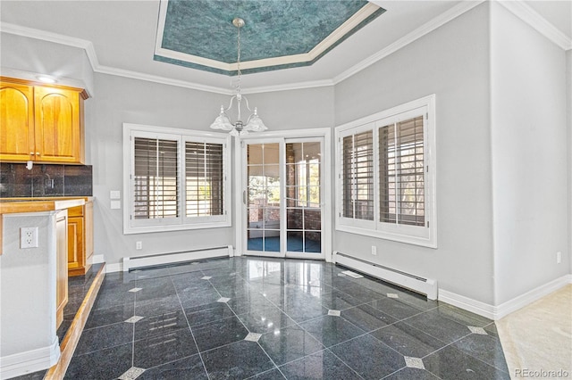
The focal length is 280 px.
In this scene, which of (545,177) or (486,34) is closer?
(486,34)

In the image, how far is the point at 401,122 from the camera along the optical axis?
11.7 ft

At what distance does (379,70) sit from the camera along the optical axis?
12.9 feet

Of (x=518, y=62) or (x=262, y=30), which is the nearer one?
(x=518, y=62)

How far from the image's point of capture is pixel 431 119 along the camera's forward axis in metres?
3.18

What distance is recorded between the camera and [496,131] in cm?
272

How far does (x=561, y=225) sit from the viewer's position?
3510 millimetres

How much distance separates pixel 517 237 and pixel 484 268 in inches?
22.3

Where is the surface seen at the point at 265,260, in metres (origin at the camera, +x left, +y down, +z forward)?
(0.34, 1.20, 4.82)

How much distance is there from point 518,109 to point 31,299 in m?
4.45

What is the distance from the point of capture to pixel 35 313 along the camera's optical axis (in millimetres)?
1811

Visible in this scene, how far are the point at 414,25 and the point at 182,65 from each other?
3.18 m

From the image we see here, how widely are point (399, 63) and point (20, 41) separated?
14.8ft

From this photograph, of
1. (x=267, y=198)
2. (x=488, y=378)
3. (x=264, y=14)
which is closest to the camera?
(x=488, y=378)

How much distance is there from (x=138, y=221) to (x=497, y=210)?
15.3 ft

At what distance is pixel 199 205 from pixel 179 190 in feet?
1.42

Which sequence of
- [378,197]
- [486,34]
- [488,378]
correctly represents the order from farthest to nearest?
1. [378,197]
2. [486,34]
3. [488,378]

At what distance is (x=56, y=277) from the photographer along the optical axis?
2.13 meters

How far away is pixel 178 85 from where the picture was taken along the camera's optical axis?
4.79 metres

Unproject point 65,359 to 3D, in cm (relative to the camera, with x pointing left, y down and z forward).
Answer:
(152, 118, 197)

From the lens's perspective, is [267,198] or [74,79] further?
[267,198]

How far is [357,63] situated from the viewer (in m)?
4.20

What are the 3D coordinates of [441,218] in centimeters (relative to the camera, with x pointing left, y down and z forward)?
(-170, 31, 312)
